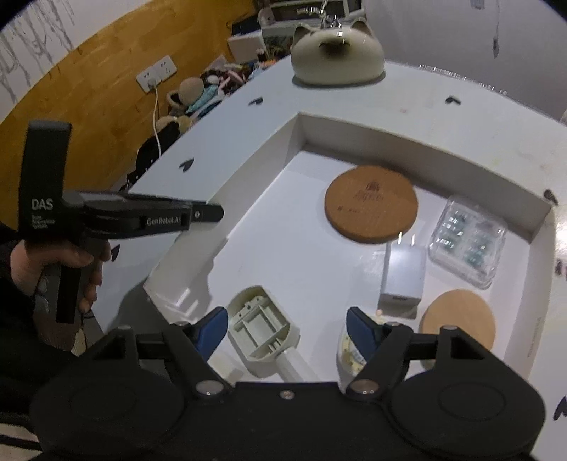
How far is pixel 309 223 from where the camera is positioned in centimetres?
27.2

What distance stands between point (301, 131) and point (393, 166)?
0.125 m

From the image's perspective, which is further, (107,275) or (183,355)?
(107,275)

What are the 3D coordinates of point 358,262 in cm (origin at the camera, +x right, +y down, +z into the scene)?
(6.3, 1.5, 23.6)

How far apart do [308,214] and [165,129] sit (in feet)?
2.448

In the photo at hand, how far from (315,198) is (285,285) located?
0.103 metres

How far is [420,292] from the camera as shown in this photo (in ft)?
0.608

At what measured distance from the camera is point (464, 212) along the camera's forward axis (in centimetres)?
22.7

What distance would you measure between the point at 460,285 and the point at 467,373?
0.180 meters

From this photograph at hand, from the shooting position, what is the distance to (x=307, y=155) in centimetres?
32.4

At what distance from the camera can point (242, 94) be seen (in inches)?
18.81

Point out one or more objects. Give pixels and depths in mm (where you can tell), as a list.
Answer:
- grey plastic shell (260,328)
- cat-shaped pot (337,53): 349 mm
- charger (402,275): 196 mm
- box (418,151): 237 mm

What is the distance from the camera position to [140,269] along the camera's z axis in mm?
305

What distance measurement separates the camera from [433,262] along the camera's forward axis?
21.6 centimetres

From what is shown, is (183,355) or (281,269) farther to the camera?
(281,269)

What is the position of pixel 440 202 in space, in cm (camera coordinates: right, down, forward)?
(15.8, -4.6, 24.2)

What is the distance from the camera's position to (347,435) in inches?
1.61

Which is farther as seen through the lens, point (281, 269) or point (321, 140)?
point (321, 140)
